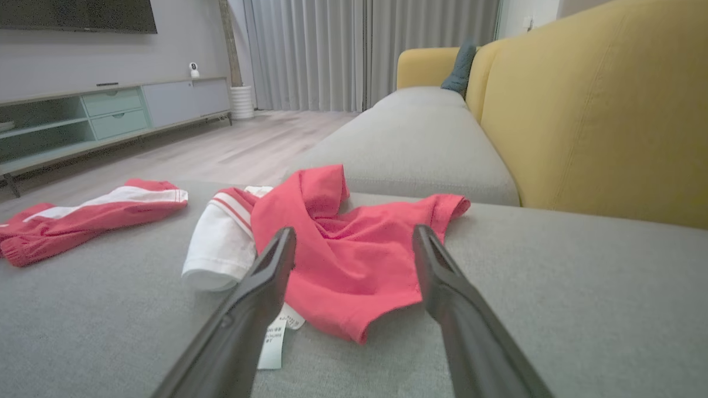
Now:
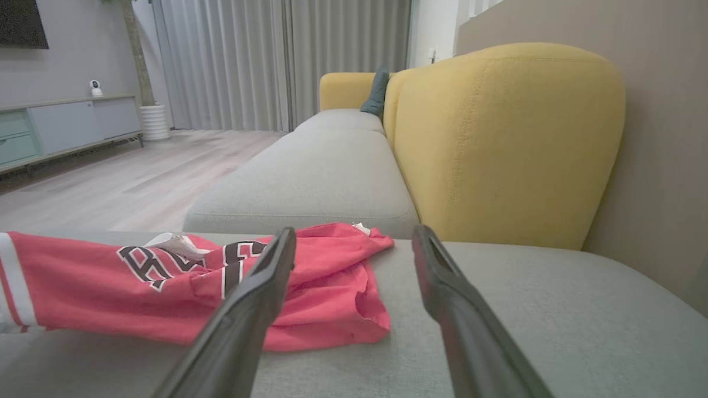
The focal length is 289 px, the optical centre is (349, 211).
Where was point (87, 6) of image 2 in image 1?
out of view
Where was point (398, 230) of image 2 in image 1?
[497, 200]
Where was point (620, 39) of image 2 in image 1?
out of view
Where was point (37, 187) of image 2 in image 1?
[148, 155]
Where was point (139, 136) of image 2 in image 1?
[228, 115]
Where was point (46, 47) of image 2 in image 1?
[155, 32]
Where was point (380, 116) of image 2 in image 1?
[462, 92]
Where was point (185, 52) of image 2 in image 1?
[270, 35]
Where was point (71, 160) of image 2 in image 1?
[174, 135]
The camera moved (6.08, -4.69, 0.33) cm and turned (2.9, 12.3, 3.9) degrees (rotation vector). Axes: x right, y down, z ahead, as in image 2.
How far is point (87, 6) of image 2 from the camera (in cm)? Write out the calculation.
Same point in image 1: out of view, so can't triangulate
Depth ~ 247.3 cm
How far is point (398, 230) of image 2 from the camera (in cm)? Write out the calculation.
Same point in image 1: (497, 200)
Lens distortion: small
With the camera's turn undone = (497, 200) rotated by (-2.9, -12.3, -3.9) degrees = (425, 208)
Shift in x = 425 - 398 = 27 px
Pixels from centre = 425 - 349 = 76 px
Depth = (focal length * move right - pixels from centre * move ahead) / shift = (289 * 6.08 - 76 * 0.33) / 27 = (1757.12 - 25.08) / 27 = 1732.04 / 27 = 64.1 cm
